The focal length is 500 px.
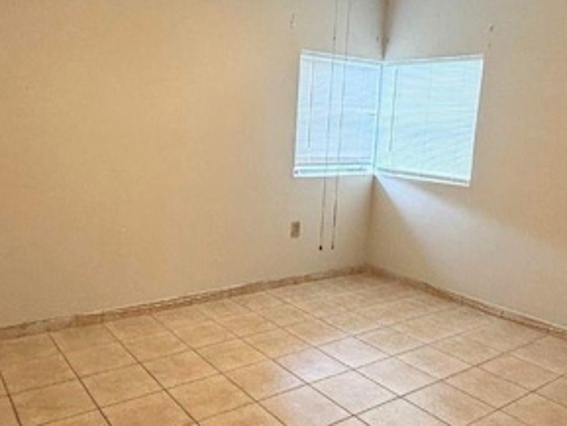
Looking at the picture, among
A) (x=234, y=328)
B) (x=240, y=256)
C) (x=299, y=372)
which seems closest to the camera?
(x=299, y=372)

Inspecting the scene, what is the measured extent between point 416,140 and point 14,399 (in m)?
3.34

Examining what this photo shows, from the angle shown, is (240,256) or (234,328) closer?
(234,328)

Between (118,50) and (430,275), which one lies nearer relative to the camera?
(118,50)

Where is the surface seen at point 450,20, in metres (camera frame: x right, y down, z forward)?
(1.24, -1.46, 3.80)

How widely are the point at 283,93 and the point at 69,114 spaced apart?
159 cm

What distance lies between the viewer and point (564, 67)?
3.21 metres

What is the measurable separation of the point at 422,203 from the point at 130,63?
2.50 m

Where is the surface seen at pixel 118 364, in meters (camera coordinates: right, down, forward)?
(-0.89, 0.80, 2.66)

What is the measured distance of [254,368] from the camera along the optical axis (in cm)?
272

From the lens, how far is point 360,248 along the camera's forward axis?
4.60m

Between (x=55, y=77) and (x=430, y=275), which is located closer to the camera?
(x=55, y=77)

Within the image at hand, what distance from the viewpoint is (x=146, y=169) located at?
3.18 metres

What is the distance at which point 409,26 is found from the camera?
4080 mm

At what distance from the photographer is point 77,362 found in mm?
2645

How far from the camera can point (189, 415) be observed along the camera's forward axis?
7.38 feet

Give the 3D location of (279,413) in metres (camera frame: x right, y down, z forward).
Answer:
(-0.03, 0.90, 2.32)

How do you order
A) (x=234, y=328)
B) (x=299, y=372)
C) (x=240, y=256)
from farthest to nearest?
(x=240, y=256) → (x=234, y=328) → (x=299, y=372)

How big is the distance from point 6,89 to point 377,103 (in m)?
2.95

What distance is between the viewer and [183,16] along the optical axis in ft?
10.3

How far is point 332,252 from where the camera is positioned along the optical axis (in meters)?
4.39

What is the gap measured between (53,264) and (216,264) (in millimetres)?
1148

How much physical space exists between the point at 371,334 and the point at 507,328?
37.9 inches
